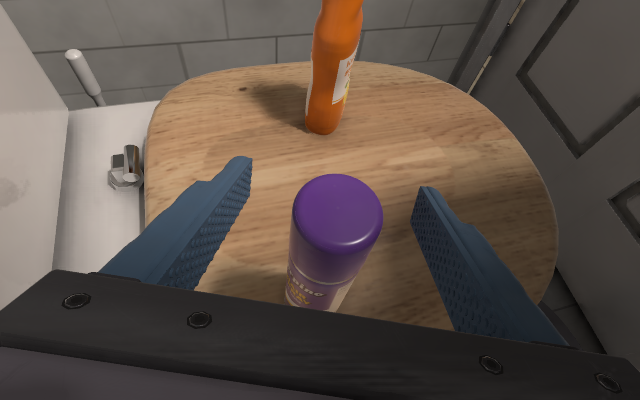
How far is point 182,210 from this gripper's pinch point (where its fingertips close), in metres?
0.097

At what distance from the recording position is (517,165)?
1.409 ft

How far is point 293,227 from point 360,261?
0.129ft

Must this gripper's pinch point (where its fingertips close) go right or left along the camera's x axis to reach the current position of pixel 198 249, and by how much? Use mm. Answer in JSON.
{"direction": "left", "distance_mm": 50}

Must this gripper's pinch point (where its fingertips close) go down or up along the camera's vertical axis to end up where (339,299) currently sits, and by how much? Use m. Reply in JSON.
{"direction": "down", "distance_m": 0.073}

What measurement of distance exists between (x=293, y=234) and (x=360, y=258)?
3.6 centimetres

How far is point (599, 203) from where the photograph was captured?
0.741 meters

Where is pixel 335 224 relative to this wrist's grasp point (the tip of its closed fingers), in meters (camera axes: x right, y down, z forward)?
(0.000, 0.017, -0.038)

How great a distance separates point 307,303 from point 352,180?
10.2cm

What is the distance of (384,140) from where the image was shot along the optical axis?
0.423 metres

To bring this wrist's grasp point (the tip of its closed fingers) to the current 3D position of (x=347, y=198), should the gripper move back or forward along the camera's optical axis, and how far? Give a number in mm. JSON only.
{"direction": "back", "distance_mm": 29}

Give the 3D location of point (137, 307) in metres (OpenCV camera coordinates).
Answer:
(-0.036, 0.021, 0.071)

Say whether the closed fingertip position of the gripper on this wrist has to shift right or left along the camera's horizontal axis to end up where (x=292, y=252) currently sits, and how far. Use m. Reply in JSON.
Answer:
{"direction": "left", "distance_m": 0.023}

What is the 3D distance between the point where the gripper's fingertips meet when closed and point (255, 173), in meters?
0.189

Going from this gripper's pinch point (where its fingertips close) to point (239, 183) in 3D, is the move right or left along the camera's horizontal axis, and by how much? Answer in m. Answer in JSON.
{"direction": "left", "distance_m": 0.047}

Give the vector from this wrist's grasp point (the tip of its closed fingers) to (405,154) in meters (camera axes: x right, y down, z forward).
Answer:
(0.092, -0.047, 0.207)

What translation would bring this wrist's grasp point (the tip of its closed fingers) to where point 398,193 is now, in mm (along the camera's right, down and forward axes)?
(77, -2, 177)

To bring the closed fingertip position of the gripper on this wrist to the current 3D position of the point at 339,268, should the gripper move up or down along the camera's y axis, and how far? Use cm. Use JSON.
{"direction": "down", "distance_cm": 4.0}

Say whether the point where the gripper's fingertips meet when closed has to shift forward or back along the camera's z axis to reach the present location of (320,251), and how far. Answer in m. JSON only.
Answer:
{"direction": "back", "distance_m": 0.040}

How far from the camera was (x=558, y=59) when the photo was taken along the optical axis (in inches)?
31.02
